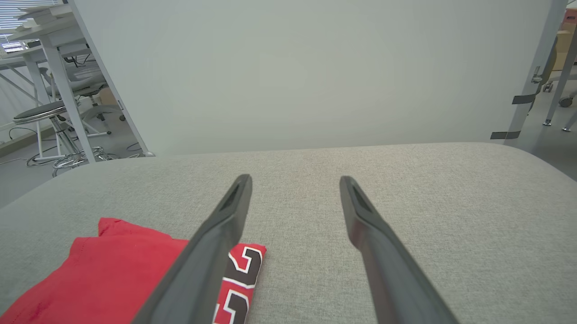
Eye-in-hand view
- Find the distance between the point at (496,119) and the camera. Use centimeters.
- About 53.1 cm
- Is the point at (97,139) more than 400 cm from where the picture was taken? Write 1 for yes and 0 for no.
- 0
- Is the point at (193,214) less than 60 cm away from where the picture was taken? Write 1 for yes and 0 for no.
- 1
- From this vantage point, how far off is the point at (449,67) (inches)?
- About 19.6 in
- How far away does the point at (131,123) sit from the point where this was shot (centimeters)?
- About 83.2 cm
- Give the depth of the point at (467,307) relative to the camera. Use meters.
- About 0.173 m
